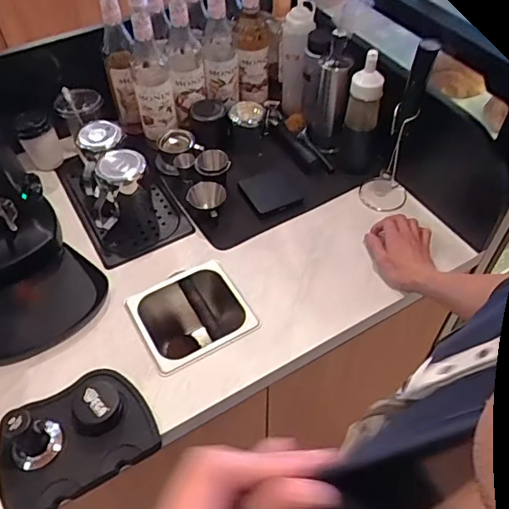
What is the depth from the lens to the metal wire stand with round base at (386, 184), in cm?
89.0
